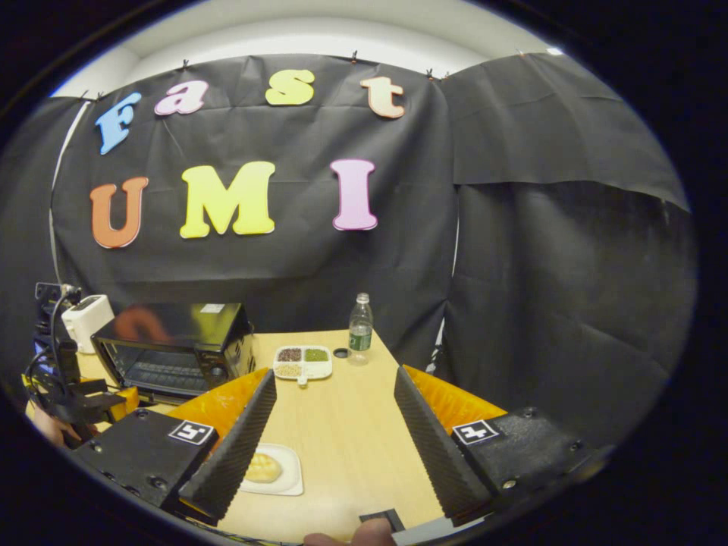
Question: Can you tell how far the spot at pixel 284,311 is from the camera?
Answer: Depth: 818 mm.

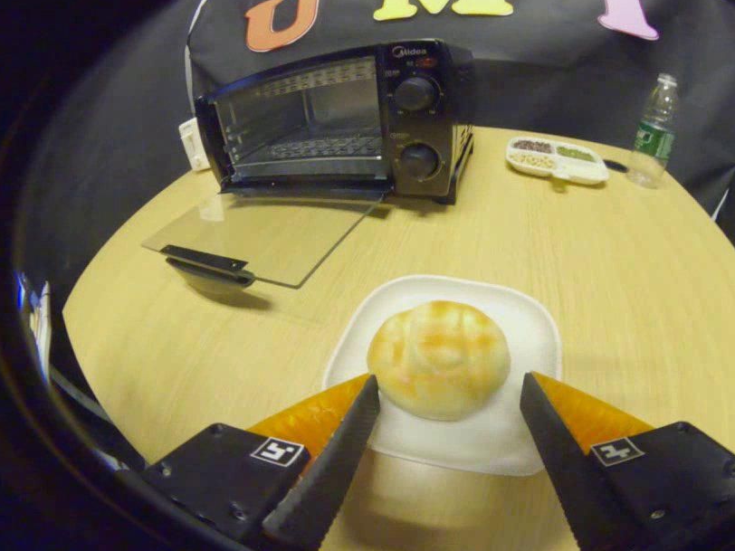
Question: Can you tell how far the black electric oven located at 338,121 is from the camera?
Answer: Depth: 437 mm.

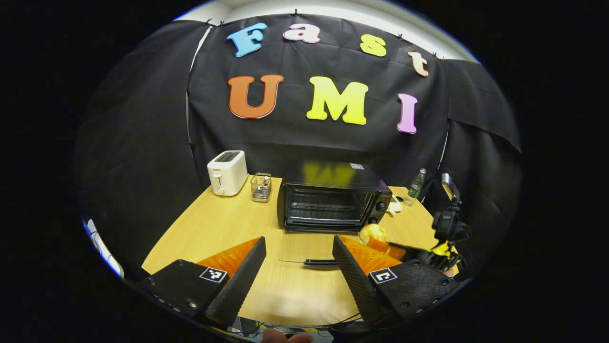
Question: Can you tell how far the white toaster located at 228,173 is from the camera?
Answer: Depth: 522 mm.

